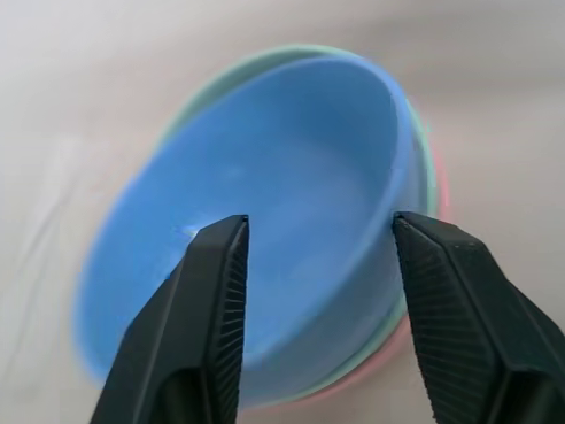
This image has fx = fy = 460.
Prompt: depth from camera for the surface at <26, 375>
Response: 29.3 centimeters

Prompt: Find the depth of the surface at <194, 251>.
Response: 7.8 centimeters

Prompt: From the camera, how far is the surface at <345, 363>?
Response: 11.7 centimeters

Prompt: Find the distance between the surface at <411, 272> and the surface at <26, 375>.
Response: 29.3 centimeters

